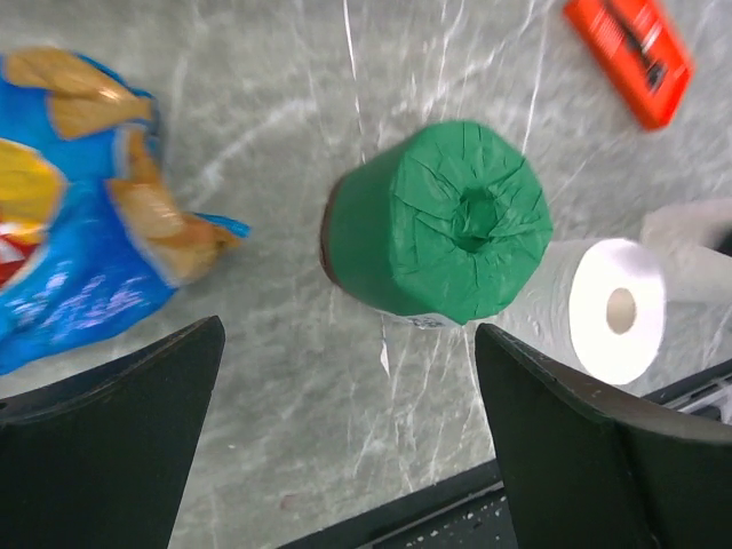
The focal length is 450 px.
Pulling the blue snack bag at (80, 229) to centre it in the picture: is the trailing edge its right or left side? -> left
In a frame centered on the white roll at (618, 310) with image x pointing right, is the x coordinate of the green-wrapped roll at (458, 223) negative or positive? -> negative
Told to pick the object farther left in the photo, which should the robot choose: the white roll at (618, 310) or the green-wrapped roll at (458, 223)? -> the green-wrapped roll
